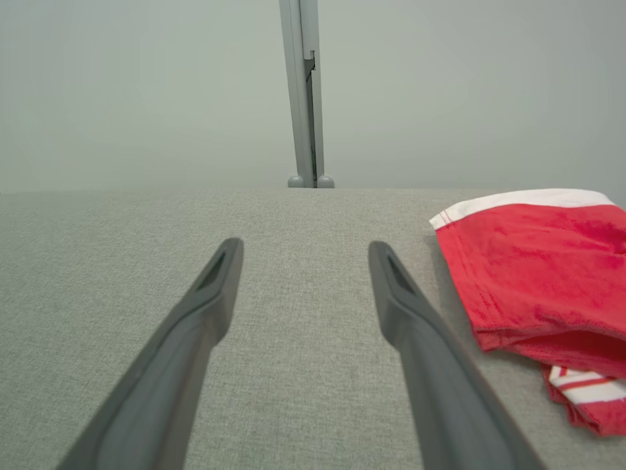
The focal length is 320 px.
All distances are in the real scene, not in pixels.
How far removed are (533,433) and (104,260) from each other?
0.383 m

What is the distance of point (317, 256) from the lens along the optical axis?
1.010ft

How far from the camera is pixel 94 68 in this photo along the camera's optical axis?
67.5 cm

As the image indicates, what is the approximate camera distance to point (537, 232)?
0.241m

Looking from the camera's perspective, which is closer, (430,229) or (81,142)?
(430,229)

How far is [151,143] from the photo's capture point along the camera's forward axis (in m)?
0.758

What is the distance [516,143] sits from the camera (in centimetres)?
62.3

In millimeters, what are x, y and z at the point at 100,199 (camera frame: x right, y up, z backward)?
(-323, 54, -475)

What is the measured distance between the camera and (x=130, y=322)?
0.841 feet

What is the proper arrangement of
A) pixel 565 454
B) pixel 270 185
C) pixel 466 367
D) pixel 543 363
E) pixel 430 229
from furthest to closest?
pixel 270 185
pixel 430 229
pixel 543 363
pixel 565 454
pixel 466 367

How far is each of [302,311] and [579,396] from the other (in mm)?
179

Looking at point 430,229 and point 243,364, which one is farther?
point 430,229

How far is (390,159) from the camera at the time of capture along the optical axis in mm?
686

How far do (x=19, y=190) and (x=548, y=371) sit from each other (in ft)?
4.265

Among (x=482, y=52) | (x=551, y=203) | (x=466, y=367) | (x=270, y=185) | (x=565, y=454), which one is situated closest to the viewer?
(x=466, y=367)

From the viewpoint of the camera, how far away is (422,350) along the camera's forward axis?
0.232 ft

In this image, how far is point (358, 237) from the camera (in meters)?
0.331

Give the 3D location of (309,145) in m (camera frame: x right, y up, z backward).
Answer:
(-0.008, 0.199, -0.702)

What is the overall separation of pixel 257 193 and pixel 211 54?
370 mm

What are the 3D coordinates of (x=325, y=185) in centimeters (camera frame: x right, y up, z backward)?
(3.0, 11.5, -73.7)

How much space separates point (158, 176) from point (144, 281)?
1.958ft

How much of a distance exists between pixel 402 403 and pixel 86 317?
25.7 centimetres
